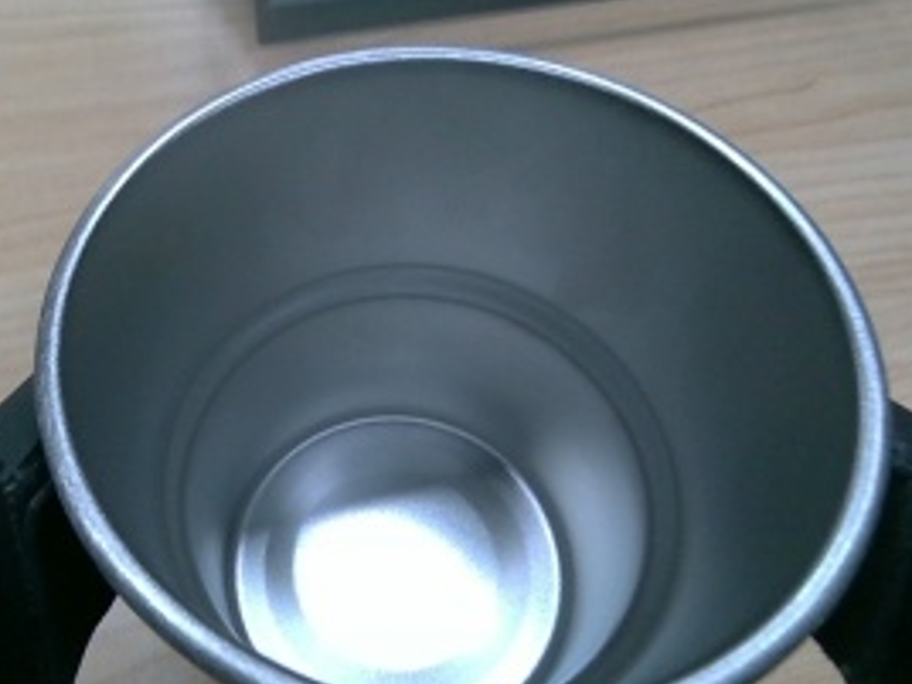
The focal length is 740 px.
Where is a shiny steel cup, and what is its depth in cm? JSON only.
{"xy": [464, 396], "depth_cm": 10.7}
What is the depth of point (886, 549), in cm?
6.4
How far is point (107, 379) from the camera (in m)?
0.073
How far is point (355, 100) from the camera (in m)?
0.082
